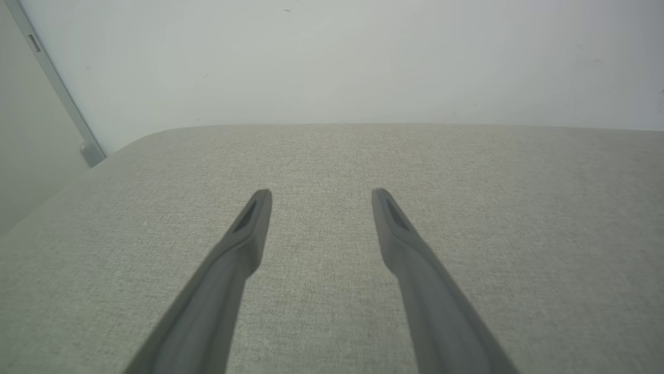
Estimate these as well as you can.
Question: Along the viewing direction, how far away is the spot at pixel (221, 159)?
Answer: 335mm

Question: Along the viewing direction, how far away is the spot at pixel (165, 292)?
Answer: 185mm

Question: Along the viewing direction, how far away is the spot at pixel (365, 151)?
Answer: 333mm

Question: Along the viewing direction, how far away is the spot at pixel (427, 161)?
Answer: 304mm

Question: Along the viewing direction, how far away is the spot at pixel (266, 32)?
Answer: 527mm

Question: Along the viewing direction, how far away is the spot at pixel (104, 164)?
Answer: 368mm

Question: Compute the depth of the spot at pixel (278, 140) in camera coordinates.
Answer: 383mm

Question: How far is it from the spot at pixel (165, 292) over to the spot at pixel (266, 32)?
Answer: 521mm

